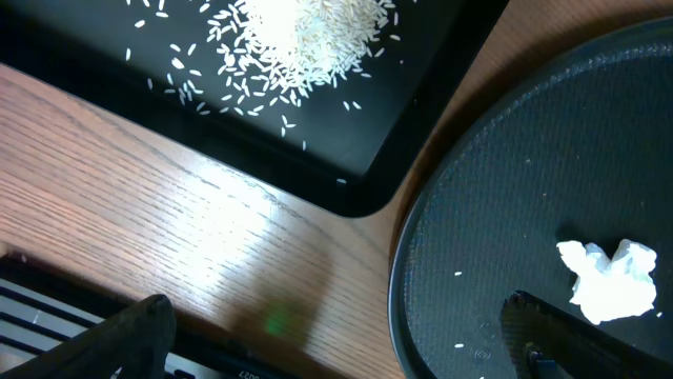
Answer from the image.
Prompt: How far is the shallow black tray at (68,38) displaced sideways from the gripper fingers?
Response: 6.1 inches left

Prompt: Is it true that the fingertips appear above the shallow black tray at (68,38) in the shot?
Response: Nope

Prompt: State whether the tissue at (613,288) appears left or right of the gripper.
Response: Right

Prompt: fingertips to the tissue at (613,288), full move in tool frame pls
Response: 8.0 inches right; 4.0 inches down; 4.8 inches forward

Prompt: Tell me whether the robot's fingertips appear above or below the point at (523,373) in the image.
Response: Above

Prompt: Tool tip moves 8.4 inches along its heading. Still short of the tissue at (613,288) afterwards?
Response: Nope

